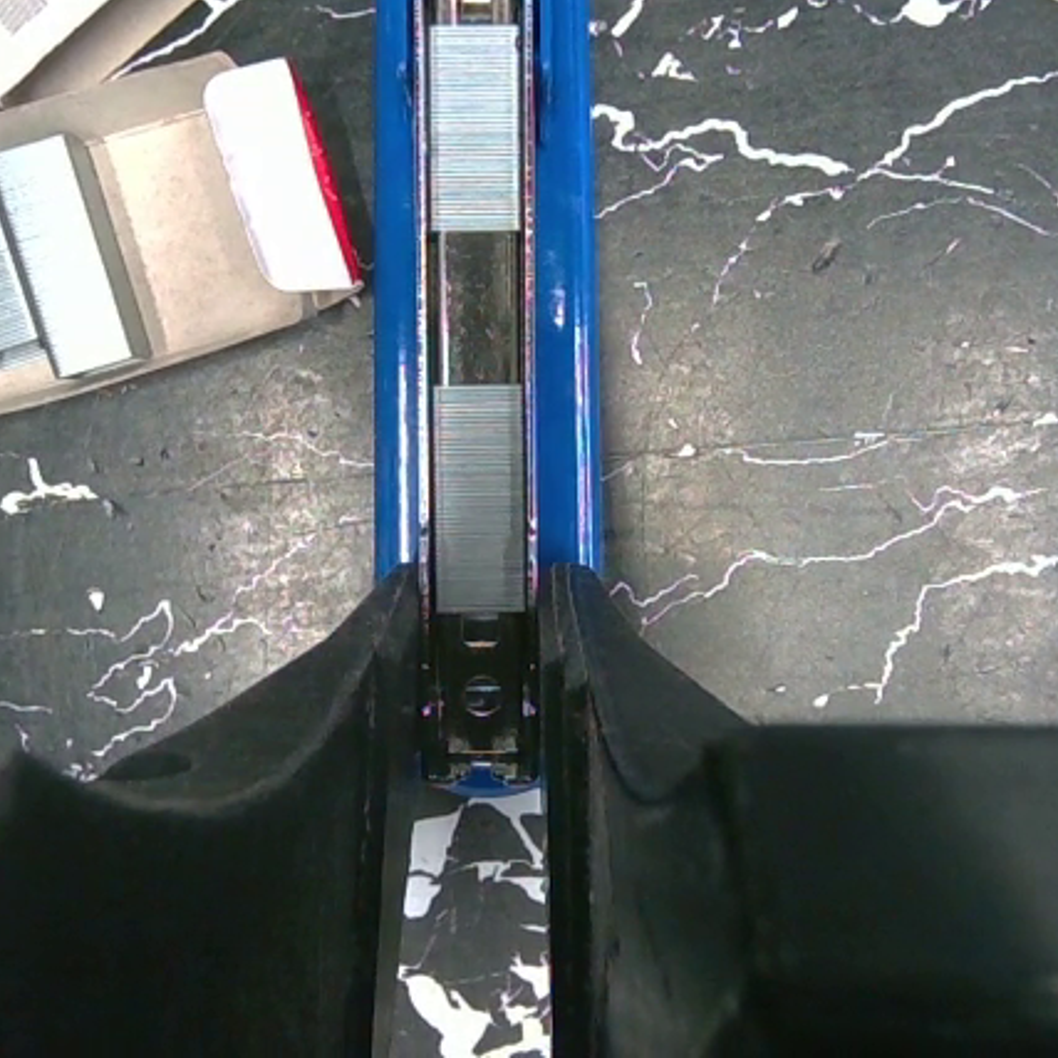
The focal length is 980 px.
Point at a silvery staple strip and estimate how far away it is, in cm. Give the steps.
Location: (48, 184)
Opposite edges: (34, 144), (106, 368)
Size in the image = sqrt((106 - 34)**2 + (368 - 144)**2) = 235 px
True size ~ 3.5 cm
Distance from the camera = focal length * true size / size in the image = 980 * 3.5 / 235 = 14.6 cm
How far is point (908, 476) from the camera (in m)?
0.160
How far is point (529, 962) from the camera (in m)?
0.167
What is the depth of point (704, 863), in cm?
3.9
